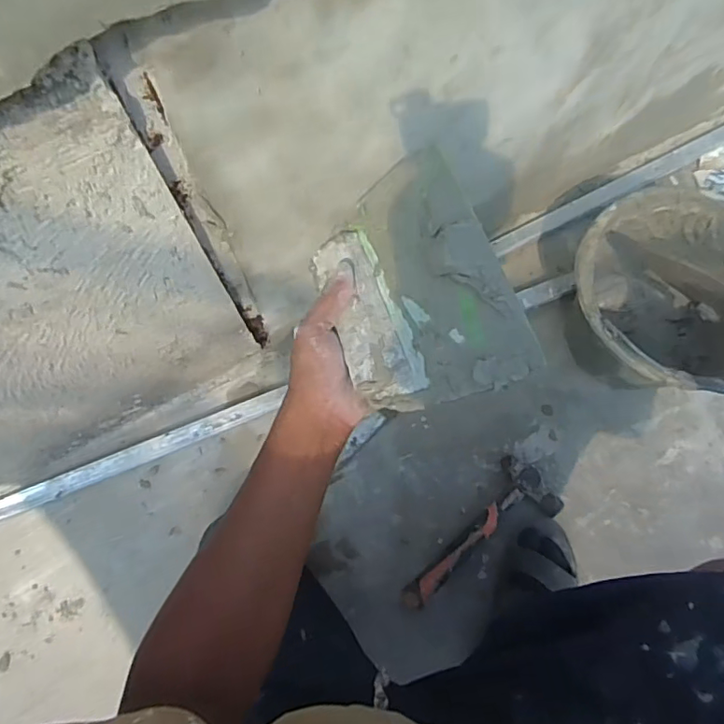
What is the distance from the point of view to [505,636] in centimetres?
51.8

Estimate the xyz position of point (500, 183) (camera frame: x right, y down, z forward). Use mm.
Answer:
(206, -266, 808)

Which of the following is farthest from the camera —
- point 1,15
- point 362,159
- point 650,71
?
point 650,71

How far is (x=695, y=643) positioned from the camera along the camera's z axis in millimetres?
363

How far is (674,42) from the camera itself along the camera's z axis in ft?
2.374

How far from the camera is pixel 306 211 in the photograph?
62.2cm

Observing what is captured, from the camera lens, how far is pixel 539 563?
2.476 ft

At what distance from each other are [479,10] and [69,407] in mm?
666

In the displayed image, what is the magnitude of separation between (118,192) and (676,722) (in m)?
0.578

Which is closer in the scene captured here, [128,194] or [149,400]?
[128,194]

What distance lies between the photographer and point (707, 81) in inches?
34.92

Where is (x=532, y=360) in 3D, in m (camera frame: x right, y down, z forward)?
(0.117, -0.001, 0.369)

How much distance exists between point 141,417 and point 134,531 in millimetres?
173

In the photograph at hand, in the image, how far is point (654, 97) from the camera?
2.732 ft

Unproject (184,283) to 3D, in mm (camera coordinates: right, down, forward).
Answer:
(-203, -90, 622)

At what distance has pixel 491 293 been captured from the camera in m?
0.386

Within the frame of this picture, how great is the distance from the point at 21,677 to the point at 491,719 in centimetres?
67.4

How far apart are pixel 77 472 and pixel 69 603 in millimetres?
188

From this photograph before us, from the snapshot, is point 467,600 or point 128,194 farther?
point 467,600

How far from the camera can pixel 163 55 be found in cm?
38.1

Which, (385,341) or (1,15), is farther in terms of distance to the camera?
(385,341)

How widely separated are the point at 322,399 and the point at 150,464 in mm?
535

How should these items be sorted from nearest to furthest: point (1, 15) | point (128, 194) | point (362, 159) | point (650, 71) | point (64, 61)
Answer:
1. point (1, 15)
2. point (64, 61)
3. point (128, 194)
4. point (362, 159)
5. point (650, 71)
